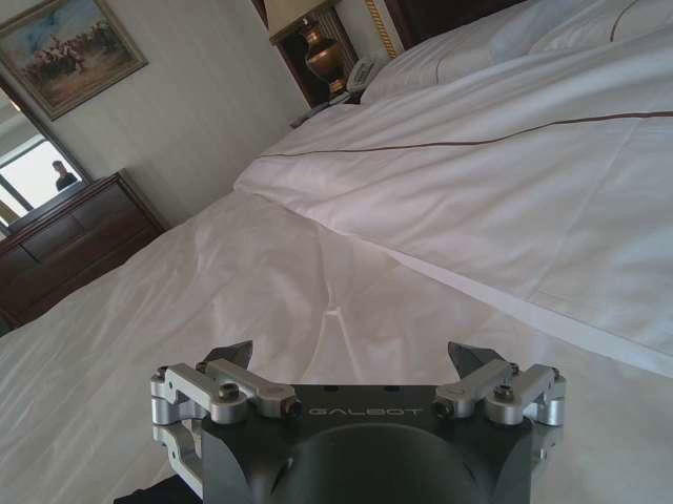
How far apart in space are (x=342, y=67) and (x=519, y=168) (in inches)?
81.65

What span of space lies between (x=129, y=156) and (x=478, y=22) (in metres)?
2.663

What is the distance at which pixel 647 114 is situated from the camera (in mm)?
336

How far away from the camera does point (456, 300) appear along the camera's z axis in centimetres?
42.8

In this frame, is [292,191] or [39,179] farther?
[39,179]

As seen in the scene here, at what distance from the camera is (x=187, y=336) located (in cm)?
68.5

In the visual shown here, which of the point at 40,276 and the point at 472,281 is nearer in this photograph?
the point at 472,281

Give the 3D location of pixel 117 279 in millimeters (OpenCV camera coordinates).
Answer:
(-672, 76, 1283)

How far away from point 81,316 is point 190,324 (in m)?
0.600

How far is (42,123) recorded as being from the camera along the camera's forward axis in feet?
9.304

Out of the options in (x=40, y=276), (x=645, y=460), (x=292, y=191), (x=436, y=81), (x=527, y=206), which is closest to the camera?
(x=645, y=460)

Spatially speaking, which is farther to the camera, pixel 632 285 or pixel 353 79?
pixel 353 79

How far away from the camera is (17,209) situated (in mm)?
2892

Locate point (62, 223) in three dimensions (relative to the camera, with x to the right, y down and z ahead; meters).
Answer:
(-1.743, -0.211, 2.641)

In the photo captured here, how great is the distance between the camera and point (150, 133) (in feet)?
10.225

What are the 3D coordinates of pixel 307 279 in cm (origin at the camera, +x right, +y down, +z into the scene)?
(-3.8, 3.8, 64.3)

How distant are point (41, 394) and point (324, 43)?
2.035 meters

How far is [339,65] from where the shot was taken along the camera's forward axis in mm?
2230

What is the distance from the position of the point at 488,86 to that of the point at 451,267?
332 millimetres

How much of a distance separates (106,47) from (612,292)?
3487mm

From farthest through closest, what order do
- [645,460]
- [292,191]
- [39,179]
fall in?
[39,179] → [292,191] → [645,460]

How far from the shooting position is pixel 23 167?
2856 millimetres

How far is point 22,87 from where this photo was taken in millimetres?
2753
